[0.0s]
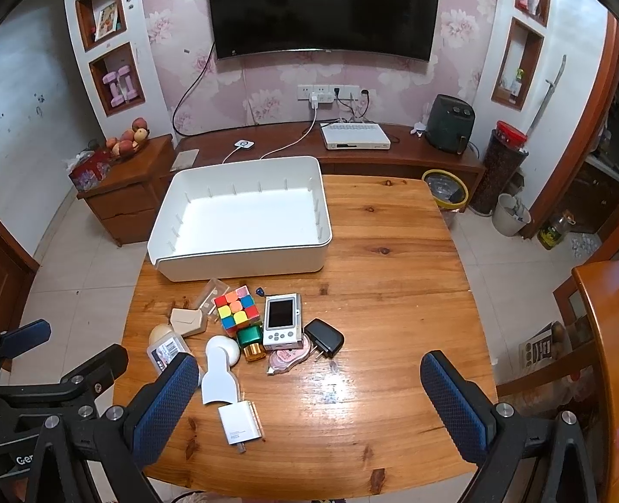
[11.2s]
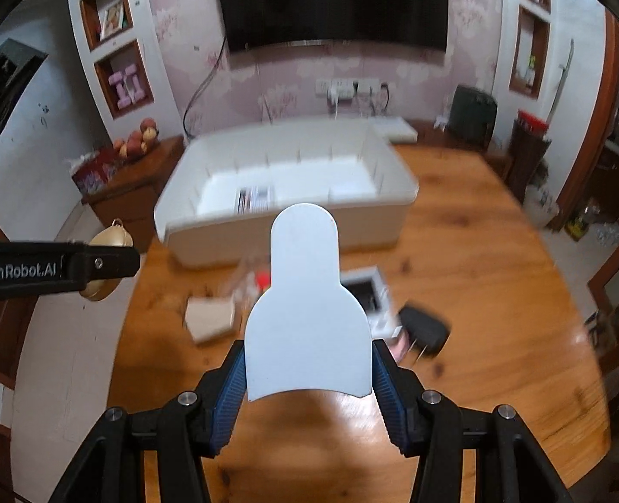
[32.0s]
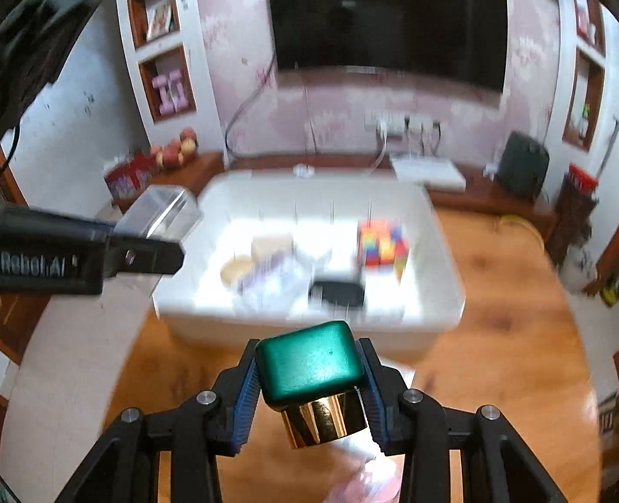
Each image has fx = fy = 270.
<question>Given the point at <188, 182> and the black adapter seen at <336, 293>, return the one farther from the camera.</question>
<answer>the point at <188, 182></answer>
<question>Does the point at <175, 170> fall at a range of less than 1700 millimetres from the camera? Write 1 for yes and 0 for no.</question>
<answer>1</answer>
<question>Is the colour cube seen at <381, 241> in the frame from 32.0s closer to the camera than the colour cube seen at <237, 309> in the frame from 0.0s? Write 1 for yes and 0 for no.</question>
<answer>1</answer>
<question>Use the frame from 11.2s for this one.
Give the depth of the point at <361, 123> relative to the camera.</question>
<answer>approximately 416 millimetres</answer>
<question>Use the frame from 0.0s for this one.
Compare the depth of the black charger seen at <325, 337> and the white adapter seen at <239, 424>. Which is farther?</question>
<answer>the black charger</answer>
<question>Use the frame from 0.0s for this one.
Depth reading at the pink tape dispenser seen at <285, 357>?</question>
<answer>approximately 352 millimetres</answer>
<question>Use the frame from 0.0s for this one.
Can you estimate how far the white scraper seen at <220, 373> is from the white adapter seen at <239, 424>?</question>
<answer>approximately 74 millimetres</answer>
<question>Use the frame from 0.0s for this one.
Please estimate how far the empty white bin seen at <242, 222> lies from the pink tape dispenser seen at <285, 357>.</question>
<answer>approximately 291 millimetres</answer>
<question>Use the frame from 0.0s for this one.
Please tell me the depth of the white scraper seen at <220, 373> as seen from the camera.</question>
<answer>approximately 321 millimetres</answer>
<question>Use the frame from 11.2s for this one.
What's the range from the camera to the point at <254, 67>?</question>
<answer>approximately 1064 millimetres</answer>
